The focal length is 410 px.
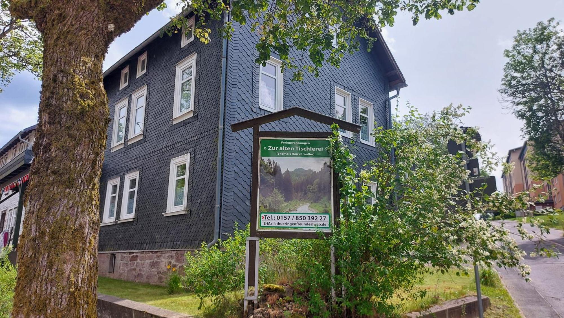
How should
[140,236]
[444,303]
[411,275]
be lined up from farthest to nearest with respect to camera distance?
[140,236], [444,303], [411,275]

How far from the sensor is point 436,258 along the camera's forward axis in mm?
5039

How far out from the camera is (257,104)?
12.2m

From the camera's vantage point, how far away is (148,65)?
1594 centimetres

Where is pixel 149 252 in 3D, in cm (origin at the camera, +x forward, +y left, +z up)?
(1283, 408, -290)

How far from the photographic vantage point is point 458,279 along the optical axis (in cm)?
977

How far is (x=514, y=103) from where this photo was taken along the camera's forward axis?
30.1 metres

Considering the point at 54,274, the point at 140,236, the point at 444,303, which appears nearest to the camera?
the point at 54,274

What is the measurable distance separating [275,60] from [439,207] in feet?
29.5

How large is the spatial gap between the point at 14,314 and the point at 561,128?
33.1 meters

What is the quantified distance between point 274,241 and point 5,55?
16483 millimetres

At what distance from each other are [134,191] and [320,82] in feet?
25.6

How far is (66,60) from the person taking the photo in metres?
4.51

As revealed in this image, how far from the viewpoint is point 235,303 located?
582 centimetres

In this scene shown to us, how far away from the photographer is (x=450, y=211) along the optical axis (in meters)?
5.46

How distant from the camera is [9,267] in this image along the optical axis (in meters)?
6.40

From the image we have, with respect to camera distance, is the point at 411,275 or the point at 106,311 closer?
the point at 411,275

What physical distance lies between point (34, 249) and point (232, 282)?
2.70 metres

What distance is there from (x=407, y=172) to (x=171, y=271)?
8.08 metres

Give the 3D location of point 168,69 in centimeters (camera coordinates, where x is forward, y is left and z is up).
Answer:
(1457, 399, 315)

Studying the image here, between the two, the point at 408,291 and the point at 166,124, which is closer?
the point at 408,291

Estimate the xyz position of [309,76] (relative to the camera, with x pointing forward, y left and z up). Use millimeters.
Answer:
(14070, -923, 2812)

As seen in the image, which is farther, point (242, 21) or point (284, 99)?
point (284, 99)
